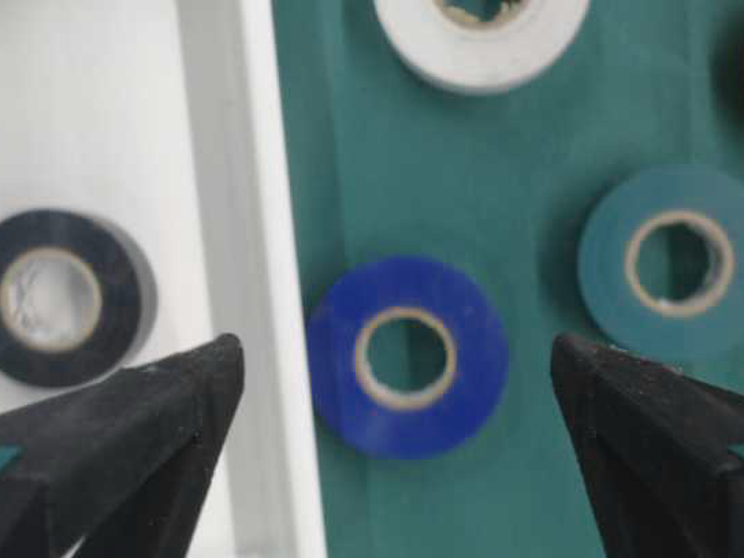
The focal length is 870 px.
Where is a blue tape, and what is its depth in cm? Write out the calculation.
Pixel: (428, 286)
Edge pixels: (400, 257), (416, 457)
Size in the image = sqrt((416 - 400)^2 + (457 - 257)^2) = 201 px
Physical size: about 7.4 cm
Depth = focal length * physical size / size in the image = 870 * 7.4 / 201 = 32.0 cm
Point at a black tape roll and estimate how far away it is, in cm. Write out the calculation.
Pixel: (54, 231)
Edge pixels: (51, 211), (51, 386)
Size in the image = 386 - 211 = 175 px
Physical size: about 6.4 cm
Depth = focal length * physical size / size in the image = 870 * 6.4 / 175 = 31.8 cm
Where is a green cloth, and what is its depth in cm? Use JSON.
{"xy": [486, 185], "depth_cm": 32.8}
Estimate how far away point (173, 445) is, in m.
0.127
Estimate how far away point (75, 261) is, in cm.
31.4
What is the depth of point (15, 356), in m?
0.318
